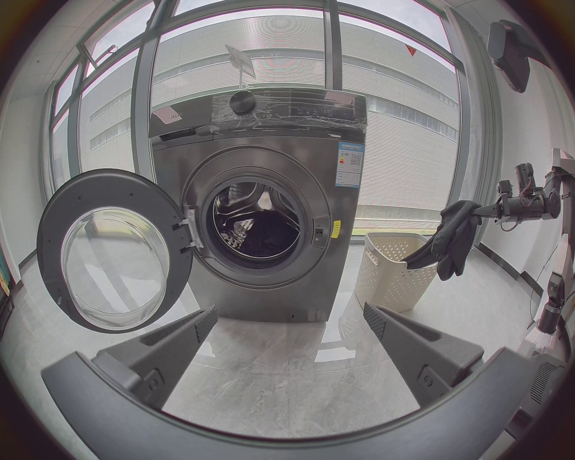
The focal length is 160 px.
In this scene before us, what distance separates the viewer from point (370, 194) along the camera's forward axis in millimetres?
1197

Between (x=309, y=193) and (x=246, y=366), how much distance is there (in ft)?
2.125

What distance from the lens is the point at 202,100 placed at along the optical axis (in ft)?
0.935

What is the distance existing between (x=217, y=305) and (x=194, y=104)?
28.08 inches

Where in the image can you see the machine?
(263, 204)

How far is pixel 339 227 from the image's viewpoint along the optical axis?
0.427 metres

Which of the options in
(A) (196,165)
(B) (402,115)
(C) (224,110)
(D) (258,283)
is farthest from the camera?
(B) (402,115)

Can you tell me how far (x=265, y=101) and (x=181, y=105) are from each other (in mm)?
225

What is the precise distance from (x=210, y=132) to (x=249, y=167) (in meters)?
0.133

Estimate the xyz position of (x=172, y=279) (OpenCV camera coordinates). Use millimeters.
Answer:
(-347, 153, 395)

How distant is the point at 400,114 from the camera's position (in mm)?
886

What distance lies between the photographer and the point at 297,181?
0.383 meters

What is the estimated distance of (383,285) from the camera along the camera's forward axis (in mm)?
558

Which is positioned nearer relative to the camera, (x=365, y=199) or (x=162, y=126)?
(x=162, y=126)

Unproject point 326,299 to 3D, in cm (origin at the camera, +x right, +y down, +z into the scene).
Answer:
(15.3, 27.0, 56.0)

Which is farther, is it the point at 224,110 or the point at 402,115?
the point at 402,115

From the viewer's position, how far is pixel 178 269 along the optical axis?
0.404 m

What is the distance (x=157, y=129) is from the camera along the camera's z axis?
29.9 centimetres
